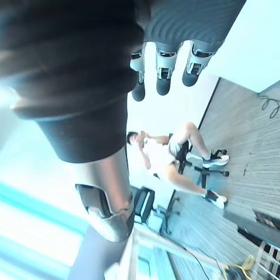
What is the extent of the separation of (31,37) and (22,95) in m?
0.020

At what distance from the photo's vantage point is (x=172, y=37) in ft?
0.398

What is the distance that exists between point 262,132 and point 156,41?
1727 millimetres

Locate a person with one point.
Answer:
[171, 157]

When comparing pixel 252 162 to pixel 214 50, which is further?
pixel 252 162

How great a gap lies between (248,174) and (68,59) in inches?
67.60

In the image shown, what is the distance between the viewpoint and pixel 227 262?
1298 mm

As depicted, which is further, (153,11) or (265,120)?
(265,120)

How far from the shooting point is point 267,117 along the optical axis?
1532mm

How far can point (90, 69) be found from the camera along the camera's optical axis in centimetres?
6.4

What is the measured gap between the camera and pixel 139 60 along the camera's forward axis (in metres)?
0.172

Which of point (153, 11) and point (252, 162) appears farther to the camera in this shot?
point (252, 162)

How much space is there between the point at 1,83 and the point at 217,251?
1838mm

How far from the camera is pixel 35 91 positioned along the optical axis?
6.3 centimetres

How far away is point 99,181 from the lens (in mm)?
122

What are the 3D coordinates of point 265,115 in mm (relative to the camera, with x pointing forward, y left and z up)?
(1566, -1100, 215)

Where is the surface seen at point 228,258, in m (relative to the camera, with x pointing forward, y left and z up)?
(1.300, -0.668, -0.894)

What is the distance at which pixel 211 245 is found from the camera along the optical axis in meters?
1.577
